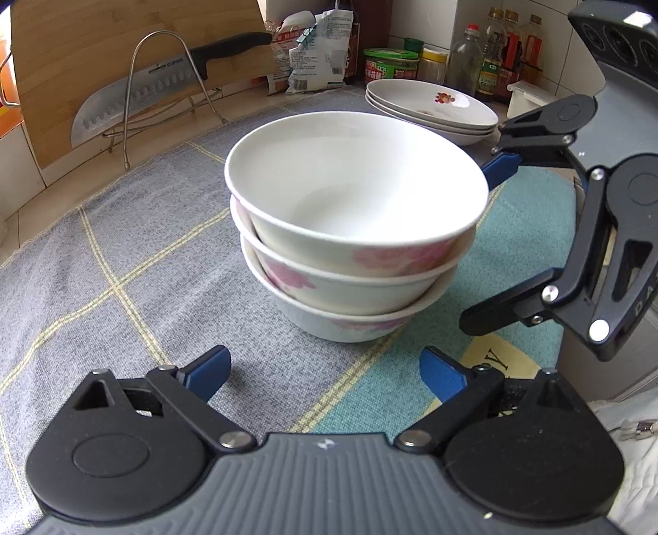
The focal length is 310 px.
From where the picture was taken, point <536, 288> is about 9.5 centimeters away.
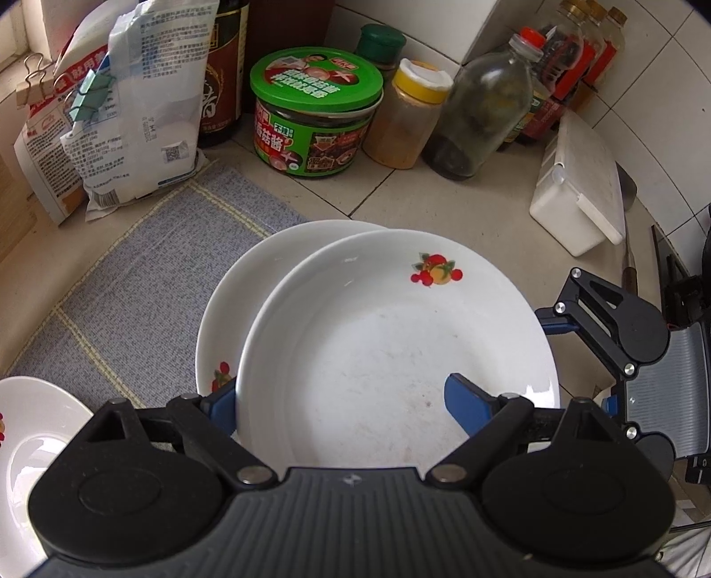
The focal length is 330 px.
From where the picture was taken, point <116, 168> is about 17.4 centimeters away.
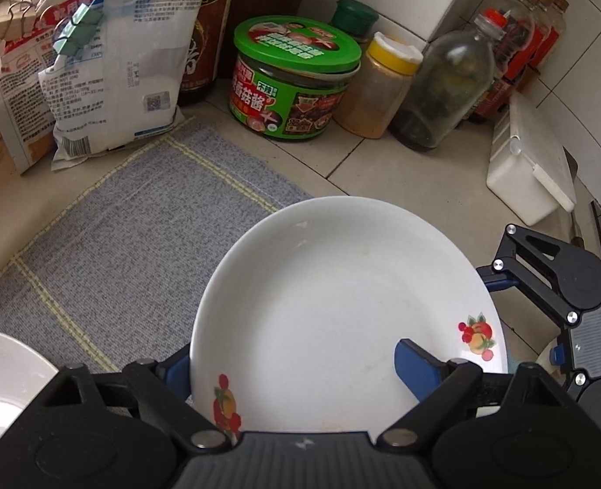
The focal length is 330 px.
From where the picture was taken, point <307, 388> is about 14.5 centimeters away.
